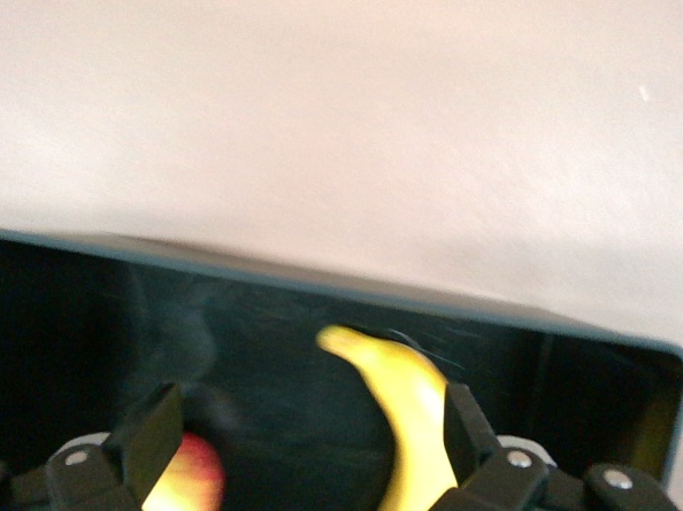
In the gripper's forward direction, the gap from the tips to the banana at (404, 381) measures 91 mm.
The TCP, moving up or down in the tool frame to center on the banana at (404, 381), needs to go 28 mm down.
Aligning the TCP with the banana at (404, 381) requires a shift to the right.
